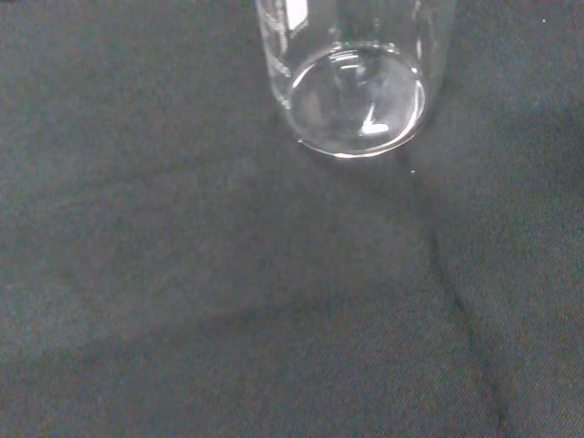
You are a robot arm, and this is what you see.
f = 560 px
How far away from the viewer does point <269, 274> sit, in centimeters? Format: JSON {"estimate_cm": 19.5}
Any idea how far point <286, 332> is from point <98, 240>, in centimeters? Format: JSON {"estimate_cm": 8.0}
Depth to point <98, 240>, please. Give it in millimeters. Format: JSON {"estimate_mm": 209}
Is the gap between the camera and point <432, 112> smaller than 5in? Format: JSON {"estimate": false}
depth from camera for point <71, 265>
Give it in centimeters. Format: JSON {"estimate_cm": 20.4}
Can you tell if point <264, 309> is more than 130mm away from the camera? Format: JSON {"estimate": true}
